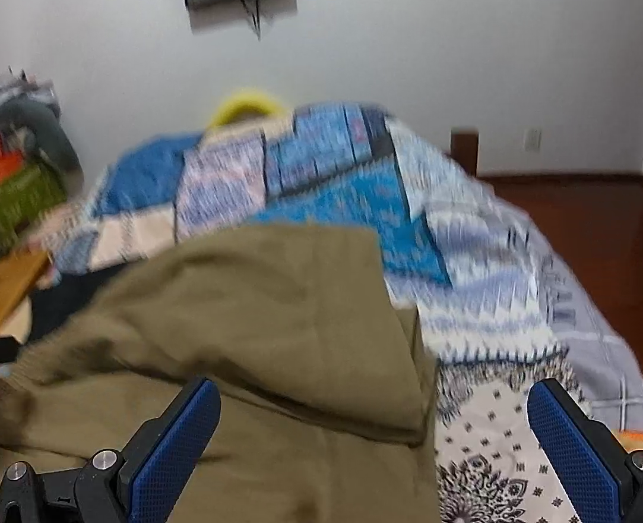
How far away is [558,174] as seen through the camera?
5.137ft

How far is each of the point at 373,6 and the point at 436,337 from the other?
1326 millimetres

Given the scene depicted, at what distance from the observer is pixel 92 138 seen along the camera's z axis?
137.6 cm

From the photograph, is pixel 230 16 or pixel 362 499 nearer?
pixel 362 499

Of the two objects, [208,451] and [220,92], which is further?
[220,92]

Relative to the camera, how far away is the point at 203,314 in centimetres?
25.2

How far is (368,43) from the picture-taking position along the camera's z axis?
4.037 feet

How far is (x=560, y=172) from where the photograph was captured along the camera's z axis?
5.133 ft

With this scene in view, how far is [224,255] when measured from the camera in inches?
12.16

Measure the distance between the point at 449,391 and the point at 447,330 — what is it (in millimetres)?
66

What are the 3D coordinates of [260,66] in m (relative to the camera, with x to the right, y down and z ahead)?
(-0.256, -0.756, 1.277)

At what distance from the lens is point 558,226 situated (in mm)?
1304

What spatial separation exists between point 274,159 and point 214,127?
89.9cm

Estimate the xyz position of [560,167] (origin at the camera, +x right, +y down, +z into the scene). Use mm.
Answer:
(1203, -506, 1554)

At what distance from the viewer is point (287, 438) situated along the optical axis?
21.3cm

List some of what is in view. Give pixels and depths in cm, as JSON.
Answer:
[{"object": "pants", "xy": [265, 363], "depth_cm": 23.3}]

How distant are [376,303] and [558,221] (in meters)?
1.408

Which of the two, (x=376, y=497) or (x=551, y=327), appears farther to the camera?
(x=551, y=327)
